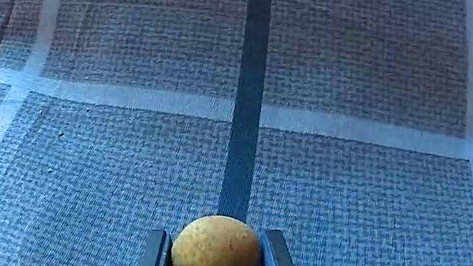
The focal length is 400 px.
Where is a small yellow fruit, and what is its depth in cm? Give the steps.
Position in the image: (215, 255)
Opposite edges: (171, 259), (260, 259)
Size in the image = 260 − 171 = 89 px
Actual size ≈ 2.5 cm
Distance = focal length × actual size / size in the image = 400 × 2.5 / 89 = 11.2 cm
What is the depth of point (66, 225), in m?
0.132
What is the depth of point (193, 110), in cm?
16.0
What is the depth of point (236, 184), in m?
0.143
